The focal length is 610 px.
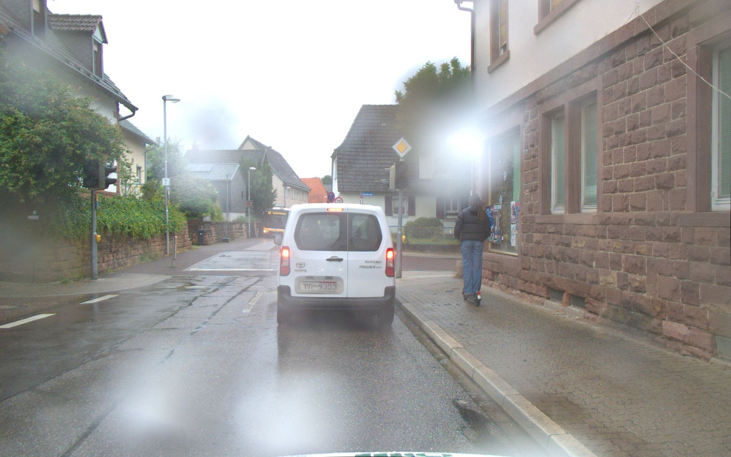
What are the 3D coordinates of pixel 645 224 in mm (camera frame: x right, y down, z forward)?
(3230, 0, 7235)

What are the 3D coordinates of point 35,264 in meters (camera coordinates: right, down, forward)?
(-8.29, 0.93, 15.20)

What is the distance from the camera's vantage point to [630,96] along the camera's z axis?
25.3ft

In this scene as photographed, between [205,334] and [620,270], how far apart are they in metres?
5.61

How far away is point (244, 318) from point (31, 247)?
8627 millimetres

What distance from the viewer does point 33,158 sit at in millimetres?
13488

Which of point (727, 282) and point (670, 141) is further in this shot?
point (670, 141)

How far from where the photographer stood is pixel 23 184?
13.2m

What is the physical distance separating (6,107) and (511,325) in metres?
12.3

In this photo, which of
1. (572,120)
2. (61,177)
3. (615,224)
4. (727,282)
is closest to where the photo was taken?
(727,282)

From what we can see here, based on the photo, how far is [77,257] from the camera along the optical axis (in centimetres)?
1607

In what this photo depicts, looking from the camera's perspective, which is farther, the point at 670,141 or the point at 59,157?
the point at 59,157

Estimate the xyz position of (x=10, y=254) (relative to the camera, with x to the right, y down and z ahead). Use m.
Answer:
(-8.87, 0.71, 15.09)

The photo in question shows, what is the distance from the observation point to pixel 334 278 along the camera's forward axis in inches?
345

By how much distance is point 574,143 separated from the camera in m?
9.41

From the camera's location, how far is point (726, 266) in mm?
5835

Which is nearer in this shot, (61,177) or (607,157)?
(607,157)

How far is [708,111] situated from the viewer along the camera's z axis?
20.5ft

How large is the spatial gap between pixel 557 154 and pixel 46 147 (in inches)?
435

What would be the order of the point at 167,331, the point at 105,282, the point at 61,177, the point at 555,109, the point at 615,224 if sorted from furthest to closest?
1. the point at 105,282
2. the point at 61,177
3. the point at 555,109
4. the point at 167,331
5. the point at 615,224

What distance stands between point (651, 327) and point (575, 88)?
12.2ft

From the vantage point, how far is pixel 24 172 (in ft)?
44.2

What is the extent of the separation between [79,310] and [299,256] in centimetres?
1017
